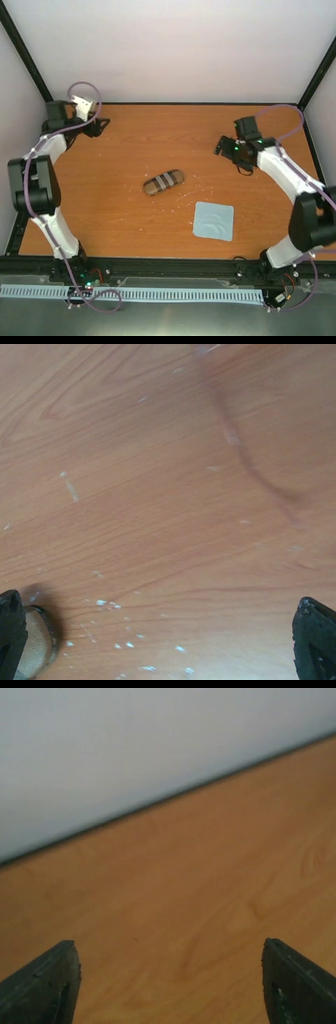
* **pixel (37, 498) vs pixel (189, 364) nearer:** Pixel (189, 364)
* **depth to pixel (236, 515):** 8.2 in
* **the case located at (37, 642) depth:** 9.2 in
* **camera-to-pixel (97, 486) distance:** 9.8 in
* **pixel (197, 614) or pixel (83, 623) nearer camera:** Pixel (197, 614)
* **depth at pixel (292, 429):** 7.7 in
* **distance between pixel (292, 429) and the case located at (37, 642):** 10.5 in
